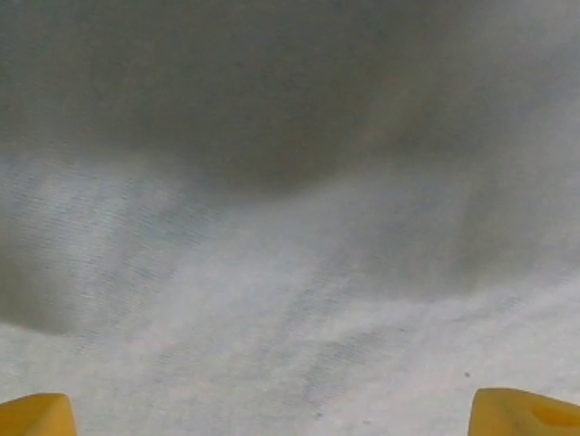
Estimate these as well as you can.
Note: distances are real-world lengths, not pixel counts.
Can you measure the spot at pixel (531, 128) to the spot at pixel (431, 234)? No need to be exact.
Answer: around 2 centimeters
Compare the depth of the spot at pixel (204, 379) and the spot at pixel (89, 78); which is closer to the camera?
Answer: the spot at pixel (89, 78)
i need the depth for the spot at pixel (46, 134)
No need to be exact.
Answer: around 9 centimeters
